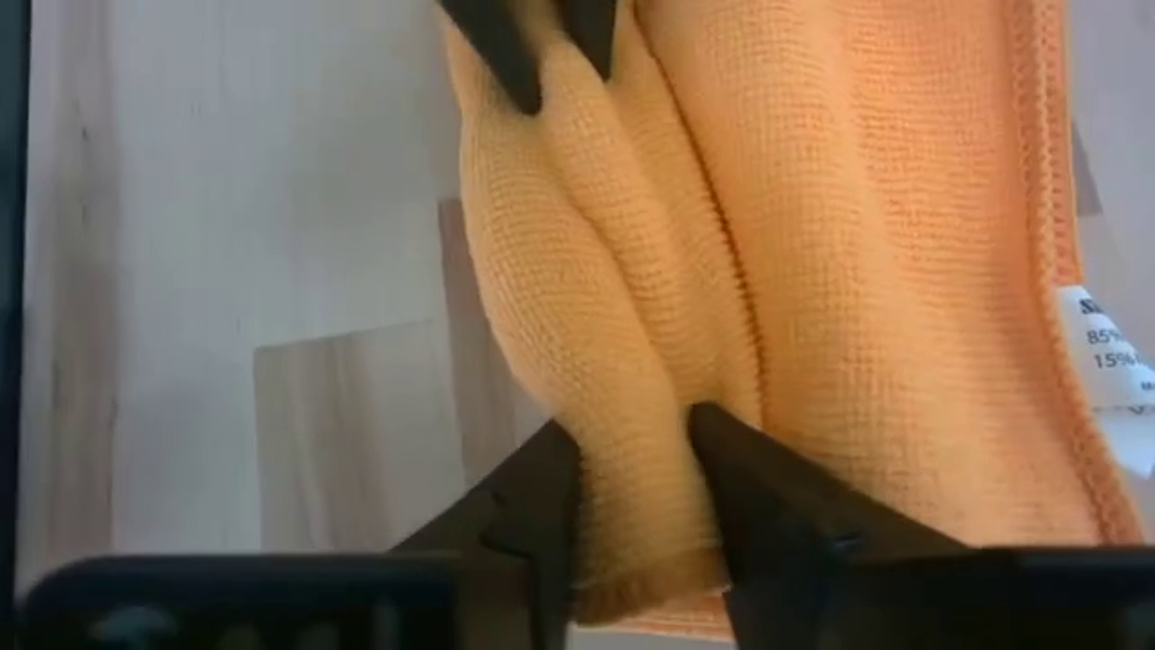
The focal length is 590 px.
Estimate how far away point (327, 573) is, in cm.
3.4
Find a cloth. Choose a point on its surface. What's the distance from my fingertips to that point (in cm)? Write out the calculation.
Where the fingertips would meet: at (633, 427), depth ≈ 10.9 cm
Cloth: at (771, 226), depth ≈ 10.1 cm
Ahead = object depth − fingertip depth = 10.1 − 10.9 = -0.8 cm
Right of the fingertips ≈ 2.3 cm
Down from the fingertips ≈ -3.6 cm
Straight-line distance = √(ahead² + right² + down²) = √((-0.8)² + 2.3² + (-3.6)²) = 4.3 cm
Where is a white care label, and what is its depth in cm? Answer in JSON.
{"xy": [1116, 376], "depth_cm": 9.9}
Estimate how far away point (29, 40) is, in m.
0.115
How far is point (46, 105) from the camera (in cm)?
11.3
